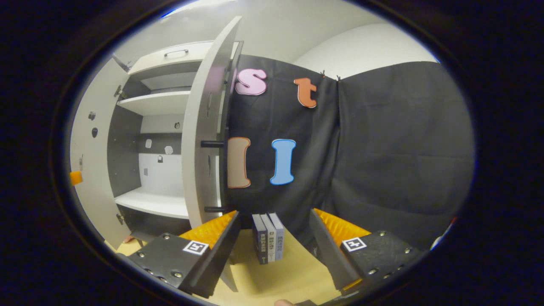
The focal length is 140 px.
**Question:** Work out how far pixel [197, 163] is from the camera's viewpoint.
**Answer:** 5 in.

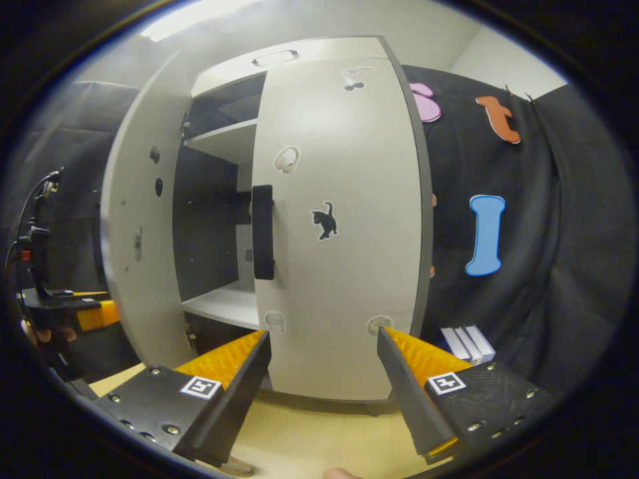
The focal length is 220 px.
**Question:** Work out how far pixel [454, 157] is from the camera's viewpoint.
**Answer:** 22 in.

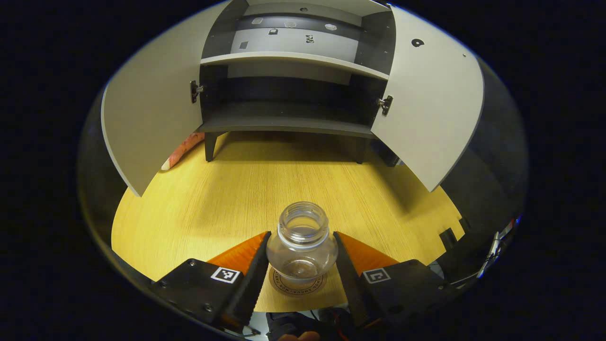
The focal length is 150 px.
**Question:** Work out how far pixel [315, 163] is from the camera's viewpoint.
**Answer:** 16 in.

